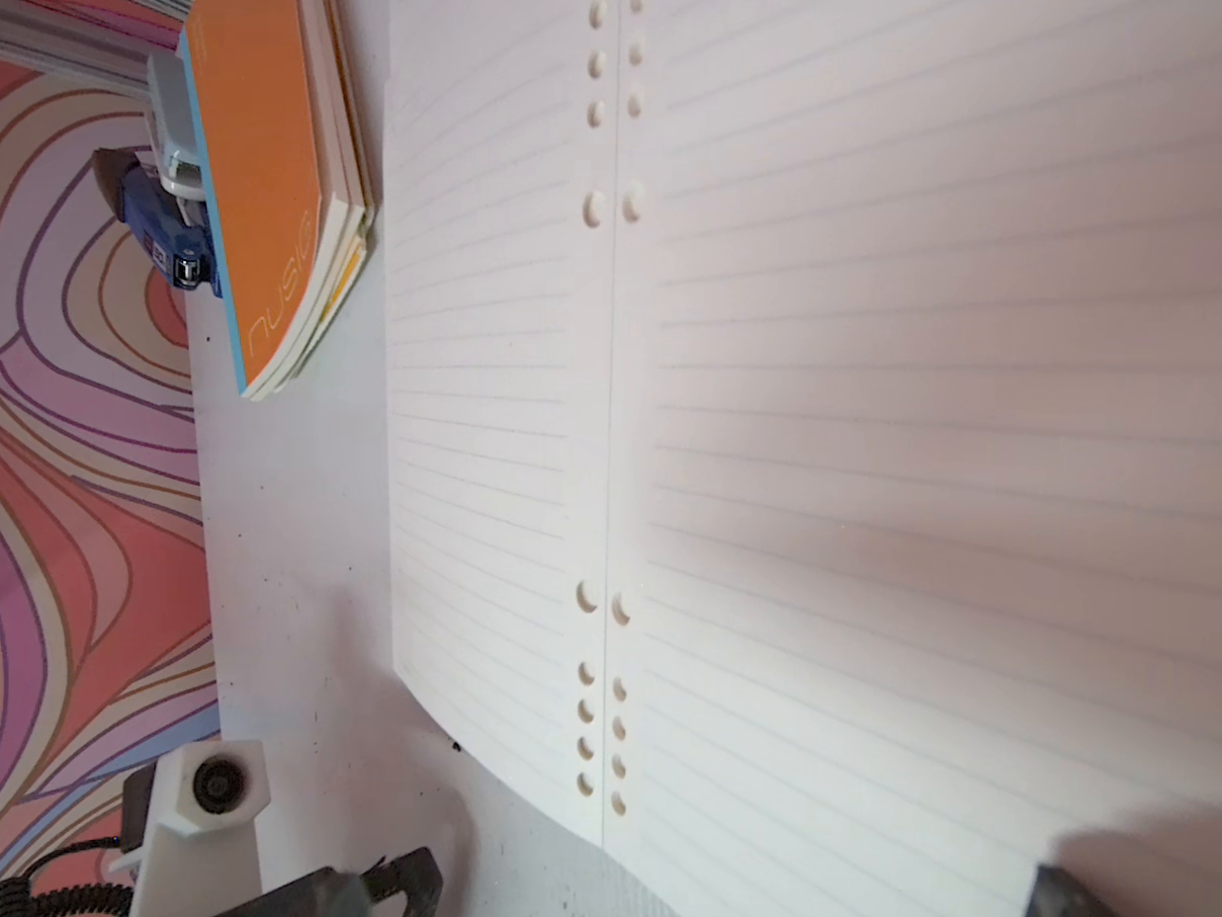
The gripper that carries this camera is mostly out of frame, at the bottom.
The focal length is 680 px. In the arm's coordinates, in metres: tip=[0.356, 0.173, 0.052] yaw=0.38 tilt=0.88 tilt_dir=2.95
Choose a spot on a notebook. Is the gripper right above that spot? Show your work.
Notebook: at (1050, 344)
Where the gripper would land: (867, 820)
Offset right in the picture ~ 0.032 m
Offset up in the picture ~ 0.074 m
Picture right, in the arm's axes = (cos(yaw), sin(yaw)) = (cos(0.38), sin(0.38)) = (0.929, 0.371)
Picture up, in the arm's axes = (-sin(yaw), cos(yaw)) = (-0.371, 0.929)
Move = offset right * picture right + offset up * picture up = 0.032 * (0.929, 0.371) + 0.074 * (-0.371, 0.929) = (0.002, 0.081) m
Target = tip + move = (0.356, 0.173) + (0.002, 0.081) = (0.358, 0.254) m
Distance to move = sqrt(0.002**2 + 0.081**2) = 0.081 m
Lined up (within 0.02 m)? 0.081 >= 0.02, so no
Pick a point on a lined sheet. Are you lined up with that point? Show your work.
Lined sheet: at (497, 159)
Where the gripper would land: (867, 820)
Offset right in the picture ~ -0.119 m
Offset up in the picture ~ 0.144 m
Picture right, in the arm's axes = (cos(yaw), sin(yaw)) = (cos(0.38), sin(0.38)) = (0.929, 0.371)
Picture up, in the arm's axes = (-sin(yaw), cos(yaw)) = (-0.371, 0.929)
Move = offset right * picture right + offset up * picture up = -0.119 * (0.929, 0.371) + 0.144 * (-0.371, 0.929) = (-0.164, 0.090) m
Target = tip + move = (0.356, 0.173) + (-0.164, 0.090) = (0.192, 0.263) m
Distance to move = sqrt((-0.164)**2 + 0.090**2) = 0.187 m
Lined up (within 0.02 m)? 0.187 >= 0.02, so no
